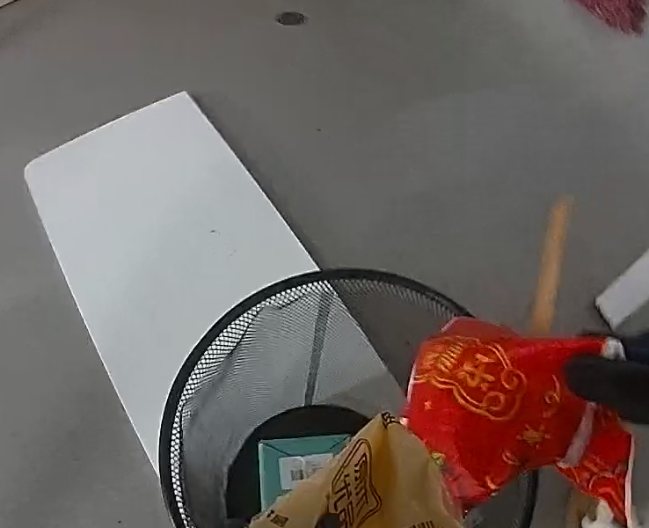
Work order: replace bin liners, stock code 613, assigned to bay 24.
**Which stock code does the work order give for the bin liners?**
613

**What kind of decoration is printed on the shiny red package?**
It has ornate gold-coloured designs with swirling outlines.

**Is the yellow-brown plastic bag at column 390, row 508 at less than 10 centimeters from the camera?**
No

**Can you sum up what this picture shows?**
A view from above of a round black mesh bin with a few items in or over it, including a shiny red package, standing on a grey floor beside a flat white panel.

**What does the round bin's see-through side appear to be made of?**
Black wire mesh

